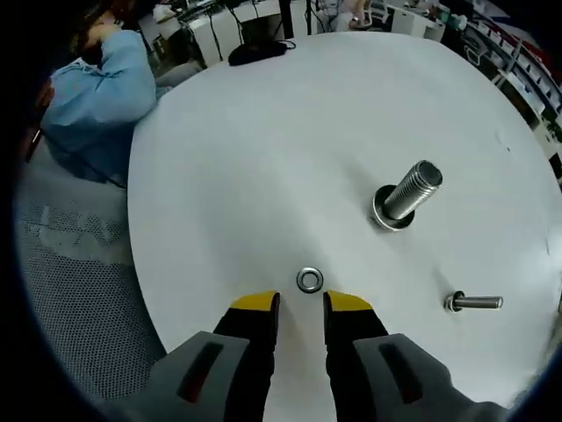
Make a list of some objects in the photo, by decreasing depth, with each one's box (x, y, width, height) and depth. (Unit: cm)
silver metal washer: [296, 267, 27, 27]; 13.0 cm
large silver bolt: [371, 161, 72, 70]; 11.2 cm

